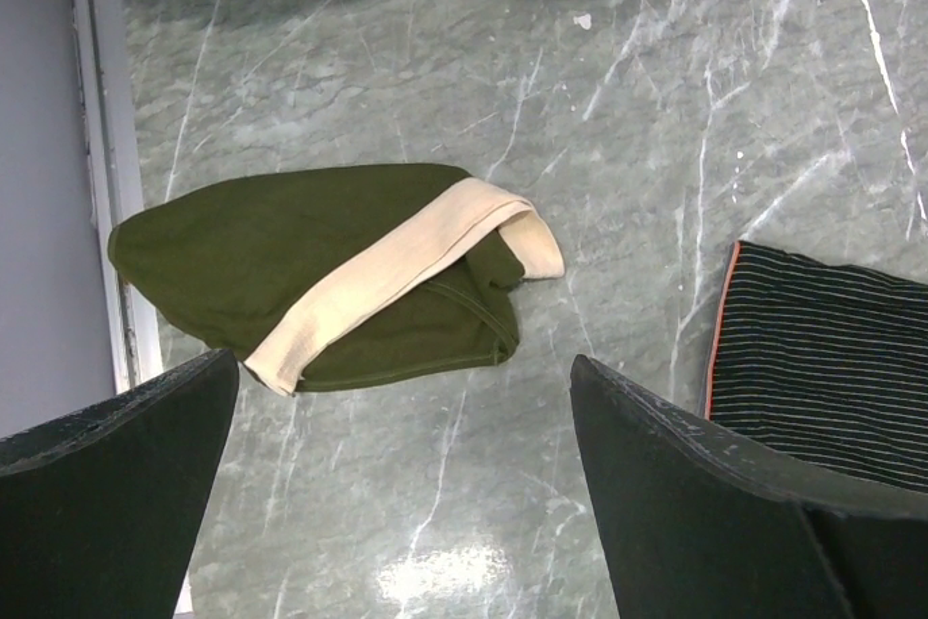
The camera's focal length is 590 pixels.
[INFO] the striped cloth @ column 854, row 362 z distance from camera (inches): 13.7
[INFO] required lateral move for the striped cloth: right
